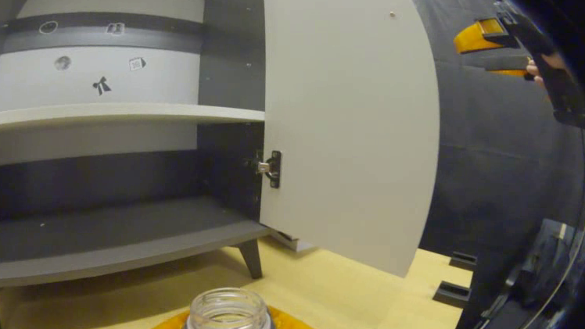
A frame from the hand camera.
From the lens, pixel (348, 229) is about 29.2 centimeters away.
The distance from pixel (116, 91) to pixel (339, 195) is 51.0 centimeters.
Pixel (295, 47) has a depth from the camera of 34.6 centimeters.
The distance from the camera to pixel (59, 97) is 33.5 centimeters.
